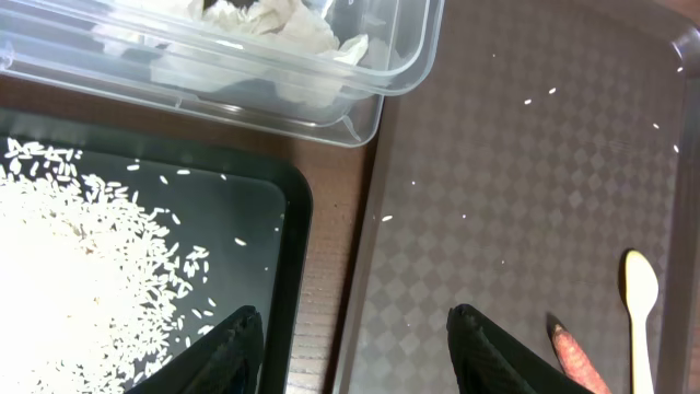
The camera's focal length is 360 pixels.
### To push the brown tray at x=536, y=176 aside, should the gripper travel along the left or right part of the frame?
right

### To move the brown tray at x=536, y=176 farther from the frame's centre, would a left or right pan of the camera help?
left

